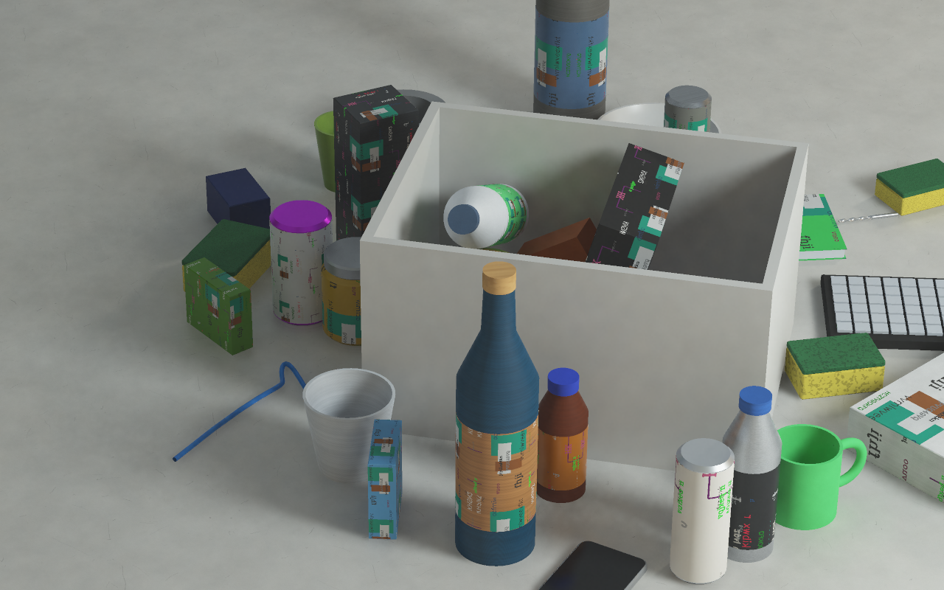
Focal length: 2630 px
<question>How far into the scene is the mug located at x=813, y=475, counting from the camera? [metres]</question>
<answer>About 2.48 meters.</answer>
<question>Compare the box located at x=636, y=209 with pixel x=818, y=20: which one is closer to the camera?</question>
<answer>The box located at x=636, y=209.</answer>
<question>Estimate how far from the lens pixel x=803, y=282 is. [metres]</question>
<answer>About 2.91 meters.</answer>
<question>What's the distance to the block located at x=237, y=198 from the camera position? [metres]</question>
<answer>About 2.96 meters.</answer>
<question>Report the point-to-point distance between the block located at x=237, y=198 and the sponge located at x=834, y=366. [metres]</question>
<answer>About 0.71 meters.</answer>
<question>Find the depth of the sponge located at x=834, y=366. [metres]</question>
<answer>About 2.69 meters.</answer>
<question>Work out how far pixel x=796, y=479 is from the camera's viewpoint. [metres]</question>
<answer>About 2.49 meters.</answer>
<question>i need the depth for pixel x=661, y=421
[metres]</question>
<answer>About 2.57 meters.</answer>
